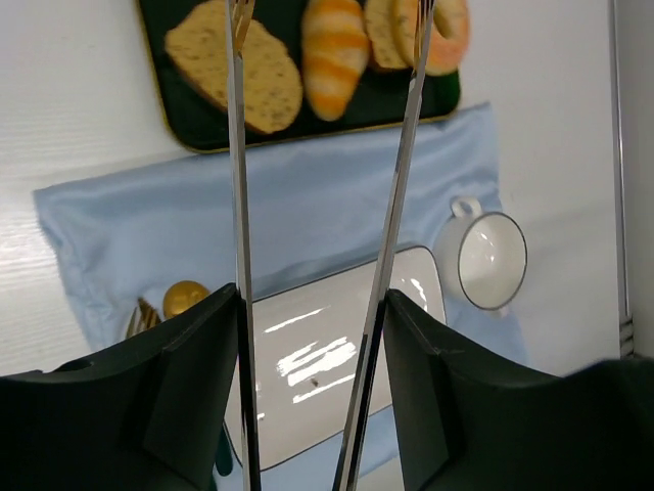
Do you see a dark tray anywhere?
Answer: yes
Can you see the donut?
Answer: yes
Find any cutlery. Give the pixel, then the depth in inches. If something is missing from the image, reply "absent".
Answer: x=184, y=298, 13.3 inches
